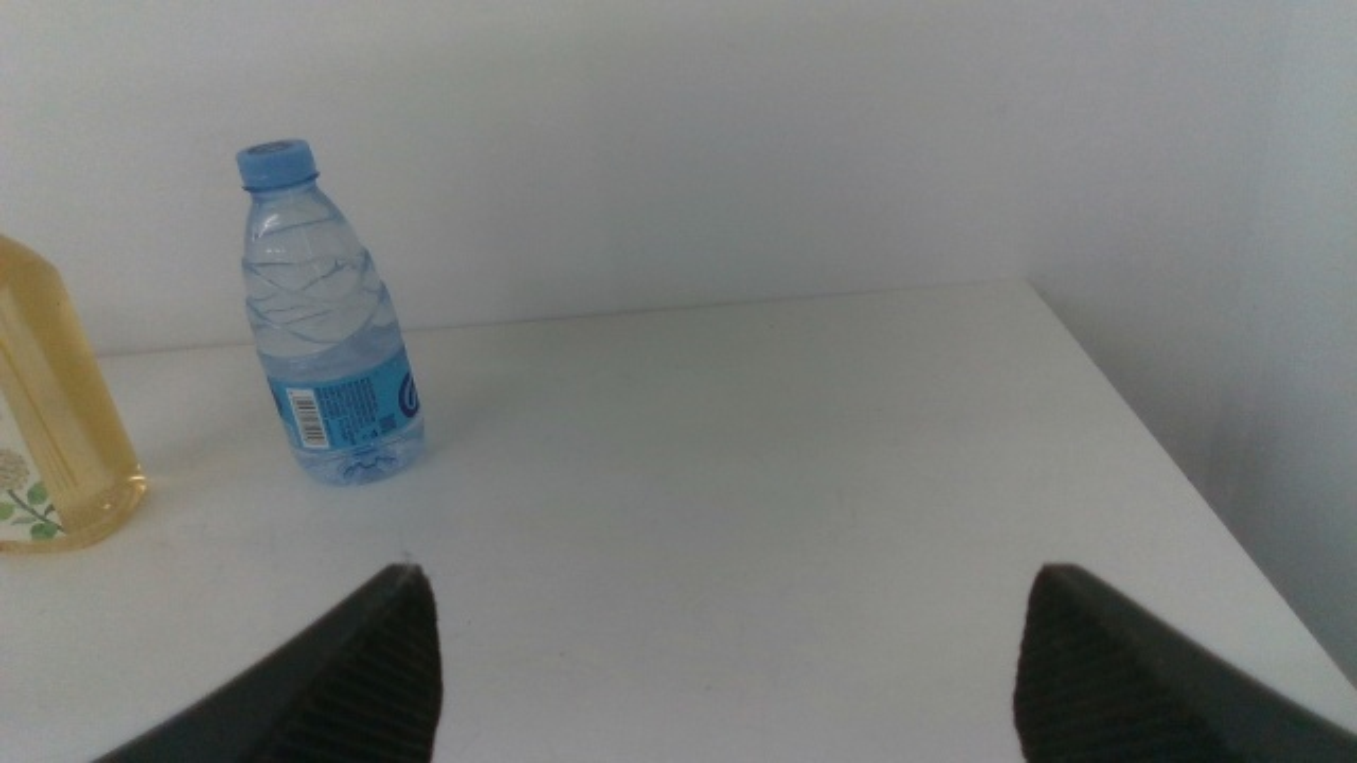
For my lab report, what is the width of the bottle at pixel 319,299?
6.4 cm or so.
